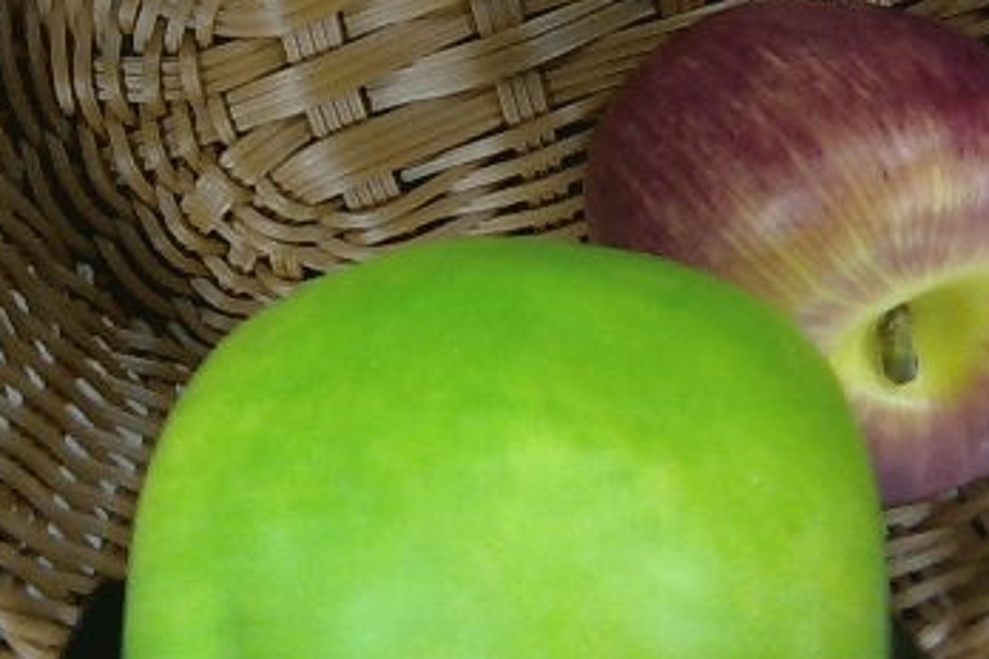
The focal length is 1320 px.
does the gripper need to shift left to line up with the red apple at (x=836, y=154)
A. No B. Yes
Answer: A.
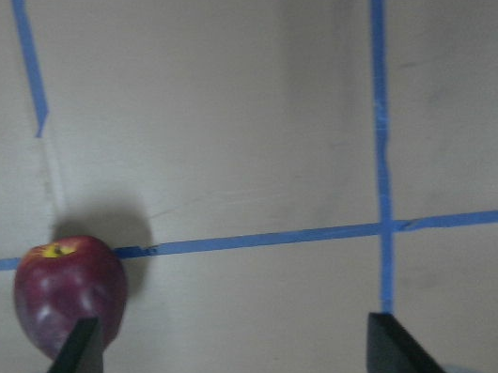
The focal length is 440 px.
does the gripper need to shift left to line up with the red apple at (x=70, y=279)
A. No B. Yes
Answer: B.
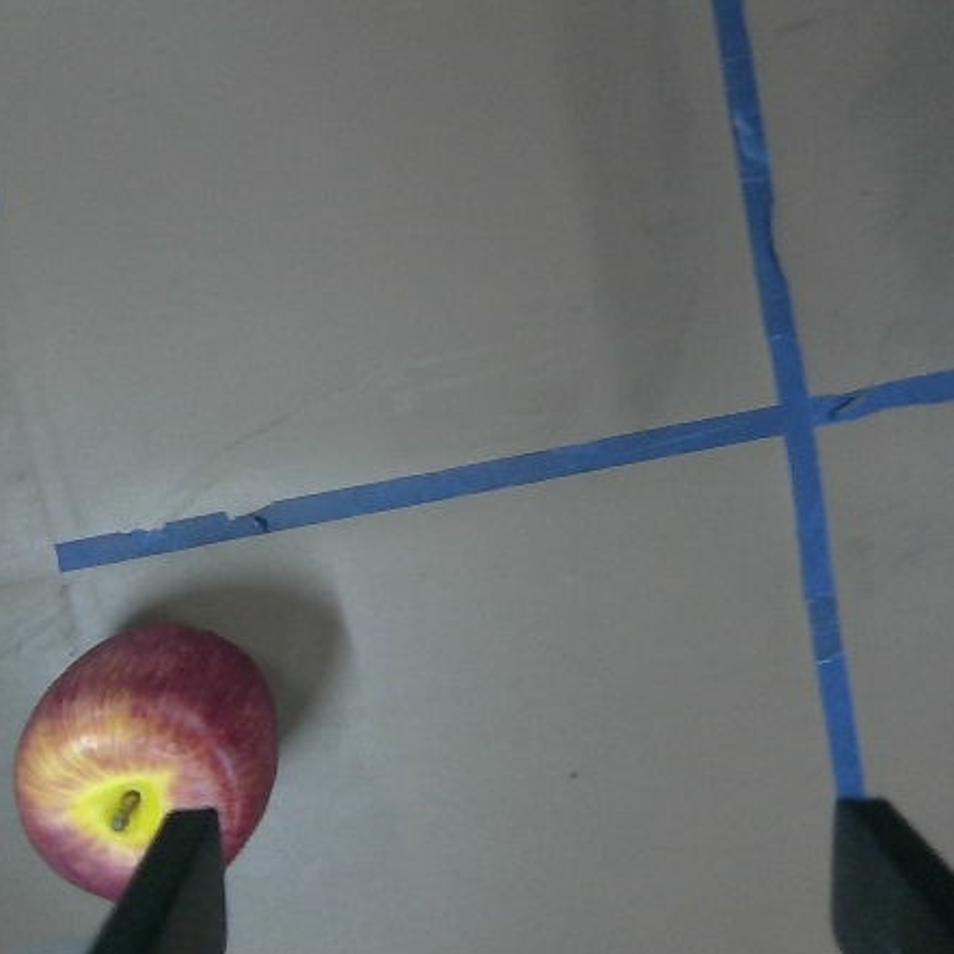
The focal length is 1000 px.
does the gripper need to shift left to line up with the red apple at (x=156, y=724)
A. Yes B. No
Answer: A.
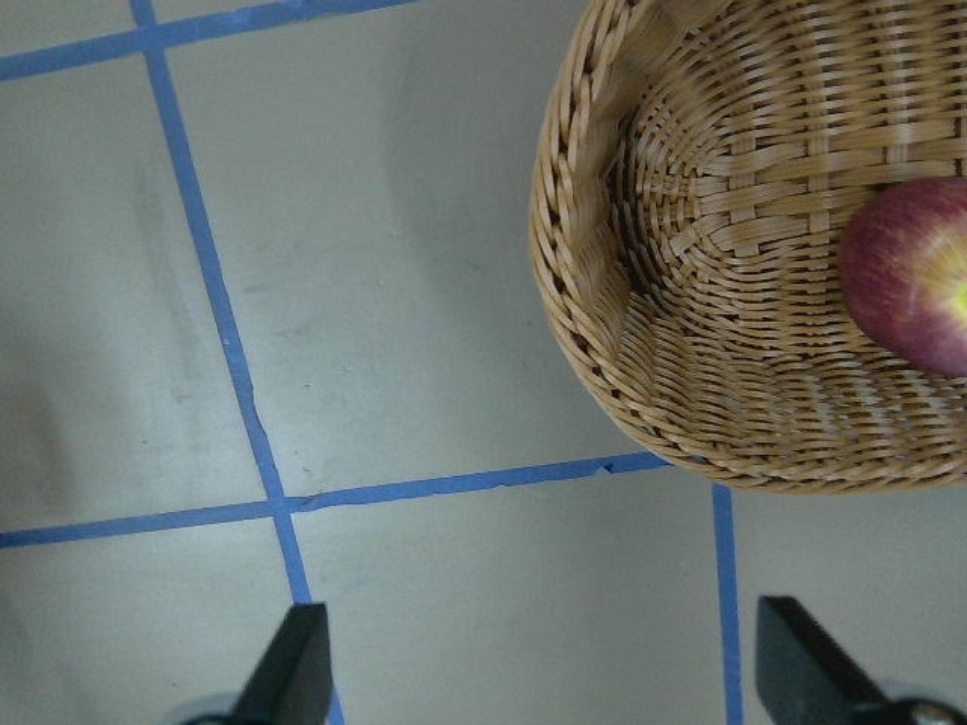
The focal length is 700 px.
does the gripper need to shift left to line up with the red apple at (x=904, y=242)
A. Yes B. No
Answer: B.
